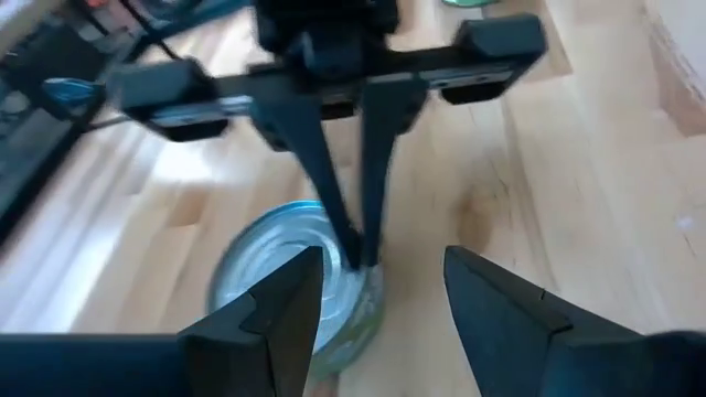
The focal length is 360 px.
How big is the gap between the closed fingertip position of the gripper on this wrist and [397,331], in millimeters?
72

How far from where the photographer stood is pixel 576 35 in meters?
0.23

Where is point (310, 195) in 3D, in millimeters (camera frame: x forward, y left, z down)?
(240, 30, -4)

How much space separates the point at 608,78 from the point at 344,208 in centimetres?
17.1

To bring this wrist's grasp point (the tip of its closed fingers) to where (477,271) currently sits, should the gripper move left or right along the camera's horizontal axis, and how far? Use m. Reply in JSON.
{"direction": "right", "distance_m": 0.019}

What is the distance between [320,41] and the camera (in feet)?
0.49

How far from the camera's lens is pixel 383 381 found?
0.16 m

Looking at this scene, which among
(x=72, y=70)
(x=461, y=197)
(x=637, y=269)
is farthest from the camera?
(x=72, y=70)

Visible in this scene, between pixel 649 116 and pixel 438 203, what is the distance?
0.374ft

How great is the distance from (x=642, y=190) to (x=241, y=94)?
0.601 feet

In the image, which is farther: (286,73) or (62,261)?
(62,261)

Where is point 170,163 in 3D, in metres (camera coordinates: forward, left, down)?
(0.337, 0.175, -0.036)

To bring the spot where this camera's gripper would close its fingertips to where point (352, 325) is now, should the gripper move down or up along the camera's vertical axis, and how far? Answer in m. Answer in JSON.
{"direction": "down", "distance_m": 0.035}

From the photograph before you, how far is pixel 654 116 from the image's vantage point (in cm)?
17.8

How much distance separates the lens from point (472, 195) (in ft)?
0.63

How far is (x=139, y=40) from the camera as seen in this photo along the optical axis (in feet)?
1.85

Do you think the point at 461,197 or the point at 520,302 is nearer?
the point at 520,302

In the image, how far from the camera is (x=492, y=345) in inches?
3.03

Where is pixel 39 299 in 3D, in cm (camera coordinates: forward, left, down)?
(29.2, 26.1, 8.1)

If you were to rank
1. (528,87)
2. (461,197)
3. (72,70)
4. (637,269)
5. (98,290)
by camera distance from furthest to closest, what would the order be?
(72,70) > (98,290) > (528,87) > (461,197) > (637,269)

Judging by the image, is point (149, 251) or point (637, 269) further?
point (149, 251)

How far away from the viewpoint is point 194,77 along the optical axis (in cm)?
14.7

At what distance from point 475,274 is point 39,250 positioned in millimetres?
418

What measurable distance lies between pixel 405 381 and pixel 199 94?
0.493 feet

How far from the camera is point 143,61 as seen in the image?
54.1cm

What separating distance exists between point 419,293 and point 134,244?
0.24 metres

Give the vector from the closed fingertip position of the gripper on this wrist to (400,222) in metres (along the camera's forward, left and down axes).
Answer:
(0.091, -0.015, -0.007)
